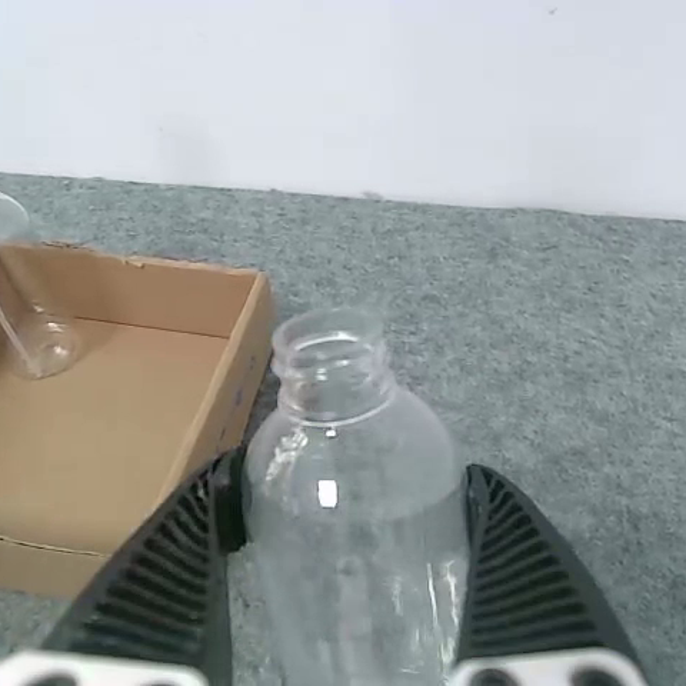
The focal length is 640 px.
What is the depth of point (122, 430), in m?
0.31
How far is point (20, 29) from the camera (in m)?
0.39
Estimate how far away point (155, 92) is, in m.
0.40
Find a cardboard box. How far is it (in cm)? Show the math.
Position in the image: (36, 475)
Opposite edges: (58, 595), (100, 255)
Apparent size = √((100 − 58)² + (595 − 255)²) = 343 px
Physical size ≈ 15.7 cm
Distance = focal length × physical size / apparent size = 640 × 15.7 / 343 = 29.3 cm
